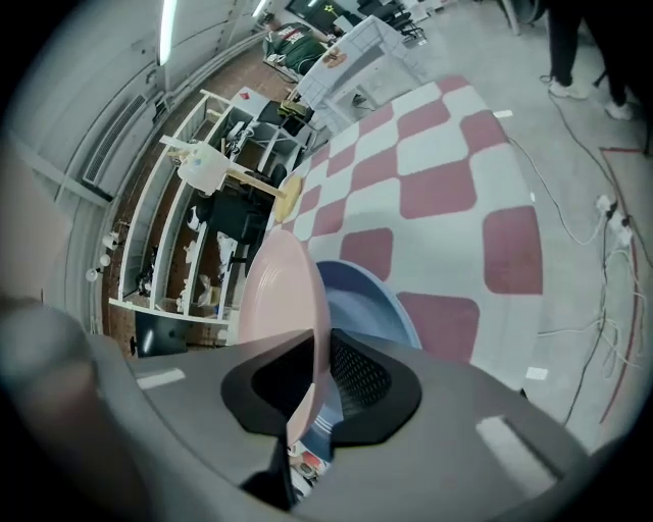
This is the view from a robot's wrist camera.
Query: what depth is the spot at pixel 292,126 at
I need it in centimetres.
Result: 167.5 centimetres or so.
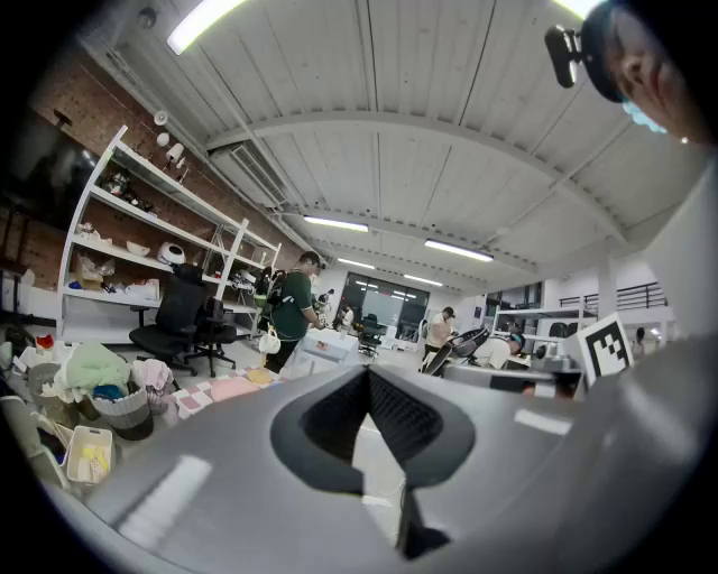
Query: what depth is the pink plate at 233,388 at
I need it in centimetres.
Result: 66.4 centimetres or so.
